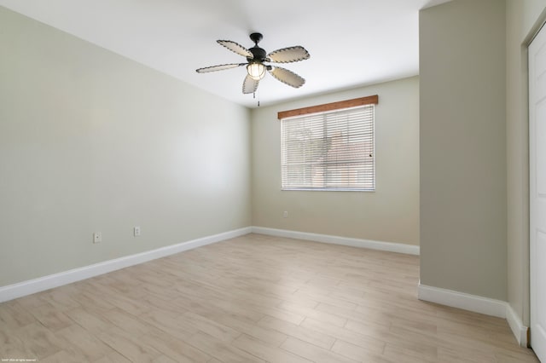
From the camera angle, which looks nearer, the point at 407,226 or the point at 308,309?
the point at 308,309

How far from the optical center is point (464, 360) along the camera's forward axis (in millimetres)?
1554

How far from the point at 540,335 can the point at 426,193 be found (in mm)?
1139

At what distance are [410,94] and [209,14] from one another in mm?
3034

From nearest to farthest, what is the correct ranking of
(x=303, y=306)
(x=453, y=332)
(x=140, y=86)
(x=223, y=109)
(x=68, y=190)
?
(x=453, y=332) → (x=303, y=306) → (x=68, y=190) → (x=140, y=86) → (x=223, y=109)

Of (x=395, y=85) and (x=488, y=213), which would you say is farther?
(x=395, y=85)

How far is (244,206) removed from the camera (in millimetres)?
5336

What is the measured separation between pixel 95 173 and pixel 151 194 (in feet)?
2.52

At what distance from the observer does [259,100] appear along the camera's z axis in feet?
16.4

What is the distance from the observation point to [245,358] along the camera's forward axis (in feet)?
5.15

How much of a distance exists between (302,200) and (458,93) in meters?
3.11

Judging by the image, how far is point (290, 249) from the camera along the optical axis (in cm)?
415

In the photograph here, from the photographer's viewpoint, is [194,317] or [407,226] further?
[407,226]

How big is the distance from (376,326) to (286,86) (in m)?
3.52

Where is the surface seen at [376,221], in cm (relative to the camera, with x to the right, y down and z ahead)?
(167, 64, 413)

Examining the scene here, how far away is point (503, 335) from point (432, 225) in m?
0.86

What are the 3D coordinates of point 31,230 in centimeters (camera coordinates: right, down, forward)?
(-236, 48, 250)

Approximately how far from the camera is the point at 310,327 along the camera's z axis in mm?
1897

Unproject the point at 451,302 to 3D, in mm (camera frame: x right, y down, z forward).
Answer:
(1533, 1035, 2201)

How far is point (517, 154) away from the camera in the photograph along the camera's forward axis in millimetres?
1812

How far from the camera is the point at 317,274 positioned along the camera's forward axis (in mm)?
2998

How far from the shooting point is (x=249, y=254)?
12.7 feet

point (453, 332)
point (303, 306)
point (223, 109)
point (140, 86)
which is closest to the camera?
point (453, 332)
